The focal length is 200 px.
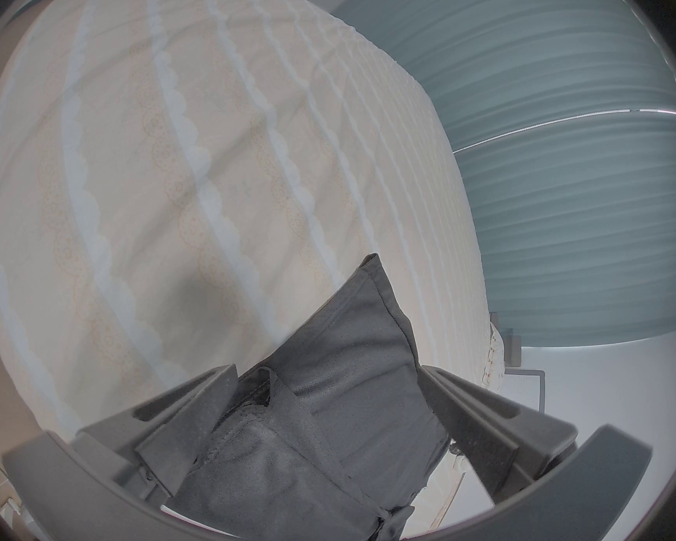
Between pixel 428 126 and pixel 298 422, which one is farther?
pixel 428 126

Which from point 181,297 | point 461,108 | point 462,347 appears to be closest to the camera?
point 181,297

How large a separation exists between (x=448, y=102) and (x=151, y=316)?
167.5 cm

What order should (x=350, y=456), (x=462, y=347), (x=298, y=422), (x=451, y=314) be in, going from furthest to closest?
(x=462, y=347) → (x=451, y=314) → (x=350, y=456) → (x=298, y=422)

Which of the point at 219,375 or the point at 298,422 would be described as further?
the point at 298,422

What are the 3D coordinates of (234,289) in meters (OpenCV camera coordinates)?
(-0.070, 0.013, 0.125)

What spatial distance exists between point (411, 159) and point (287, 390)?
0.460m

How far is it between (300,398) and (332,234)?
0.150 meters

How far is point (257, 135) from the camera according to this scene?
0.142m

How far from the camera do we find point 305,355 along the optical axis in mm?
154

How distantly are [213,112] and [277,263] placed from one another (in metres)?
0.133

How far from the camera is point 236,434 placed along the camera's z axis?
106mm

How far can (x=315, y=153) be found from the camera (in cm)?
18.8

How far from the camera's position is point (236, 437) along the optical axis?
10.5 centimetres

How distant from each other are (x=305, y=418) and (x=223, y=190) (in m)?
0.189

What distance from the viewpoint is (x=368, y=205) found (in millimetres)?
244

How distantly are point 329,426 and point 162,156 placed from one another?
0.256m

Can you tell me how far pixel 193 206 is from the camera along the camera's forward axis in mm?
107

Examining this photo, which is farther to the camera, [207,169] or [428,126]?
[428,126]

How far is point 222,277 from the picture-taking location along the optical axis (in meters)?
0.120

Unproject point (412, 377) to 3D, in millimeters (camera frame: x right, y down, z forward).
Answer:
(115, 163, 276)

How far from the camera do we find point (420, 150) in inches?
17.63

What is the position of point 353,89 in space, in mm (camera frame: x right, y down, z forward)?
(31, -306, 270)
